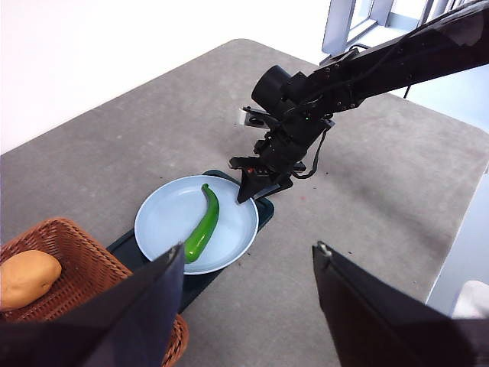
Approach-axis distance from fingertips to the pepper, please.
[A] 39.8 cm
[B] 71.4 cm
Answer: [A]
hmm, the pepper... left of my hand or right?
[A] right
[B] left
Answer: [B]
Horizontal alignment with the tan-orange potato requires moving which way, left or right?
[A] right
[B] left
Answer: [B]
